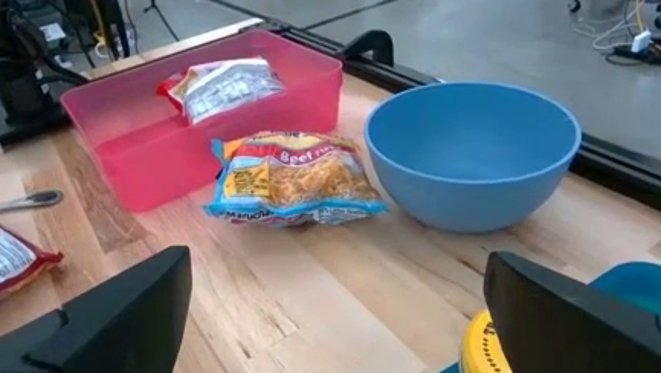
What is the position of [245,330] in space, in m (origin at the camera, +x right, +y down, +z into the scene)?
(-0.057, 0.095, 0.325)

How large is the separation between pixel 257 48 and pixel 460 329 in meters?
0.44

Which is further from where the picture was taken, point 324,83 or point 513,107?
point 324,83

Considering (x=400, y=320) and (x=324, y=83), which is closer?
(x=400, y=320)

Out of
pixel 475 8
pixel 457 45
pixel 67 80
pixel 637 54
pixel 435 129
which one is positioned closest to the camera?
pixel 435 129

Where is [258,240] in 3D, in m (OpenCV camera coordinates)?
(-0.058, 0.043, 0.397)

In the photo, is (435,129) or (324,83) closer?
(435,129)

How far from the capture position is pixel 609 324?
2.87 inches

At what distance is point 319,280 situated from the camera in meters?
0.36

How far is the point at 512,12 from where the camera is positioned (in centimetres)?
332.4

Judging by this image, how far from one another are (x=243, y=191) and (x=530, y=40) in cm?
294.4

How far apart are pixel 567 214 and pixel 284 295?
0.23m

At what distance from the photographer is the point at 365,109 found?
56.5 cm

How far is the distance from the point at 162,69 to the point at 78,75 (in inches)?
5.46

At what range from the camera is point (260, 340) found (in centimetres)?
31.8

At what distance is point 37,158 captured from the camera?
54.3 centimetres

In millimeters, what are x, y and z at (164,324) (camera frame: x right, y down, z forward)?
(-30, 25, 88)

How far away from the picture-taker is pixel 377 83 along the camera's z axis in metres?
0.61

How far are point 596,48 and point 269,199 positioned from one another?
2899mm

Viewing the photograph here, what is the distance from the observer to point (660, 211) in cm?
38.8

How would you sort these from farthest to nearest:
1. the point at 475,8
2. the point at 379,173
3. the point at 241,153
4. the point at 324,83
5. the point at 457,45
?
1. the point at 475,8
2. the point at 457,45
3. the point at 324,83
4. the point at 241,153
5. the point at 379,173

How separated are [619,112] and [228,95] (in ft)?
7.12

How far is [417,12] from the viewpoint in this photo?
3.52 meters
